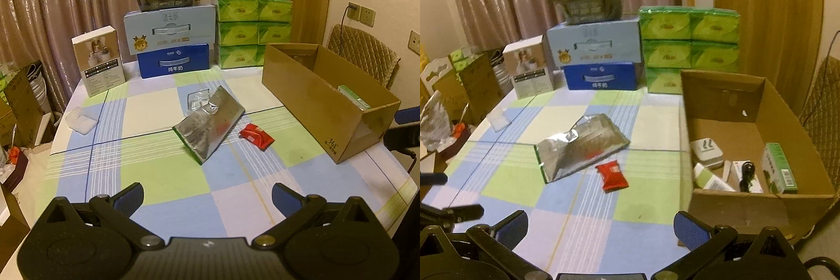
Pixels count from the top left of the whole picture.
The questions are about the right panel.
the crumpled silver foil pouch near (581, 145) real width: 8.4 centimetres.
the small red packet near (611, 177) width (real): 4.0 centimetres.
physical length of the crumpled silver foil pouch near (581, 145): 18.1 centimetres.
